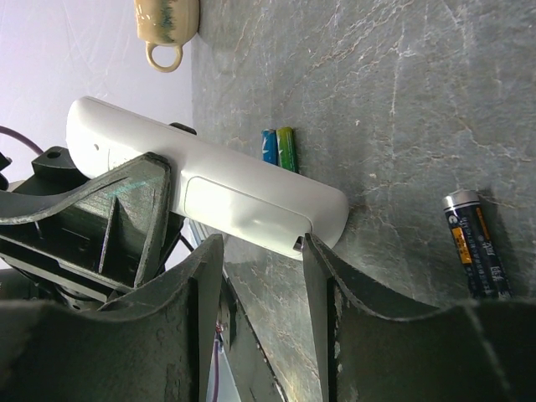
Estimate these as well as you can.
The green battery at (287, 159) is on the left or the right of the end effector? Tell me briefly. The green battery at (287, 159)? right.
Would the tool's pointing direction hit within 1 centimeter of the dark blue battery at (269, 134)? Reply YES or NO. NO.
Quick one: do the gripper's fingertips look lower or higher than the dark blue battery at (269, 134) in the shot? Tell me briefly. The gripper's fingertips are lower in the shot.
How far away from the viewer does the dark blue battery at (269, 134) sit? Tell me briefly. About 23.2 centimeters.
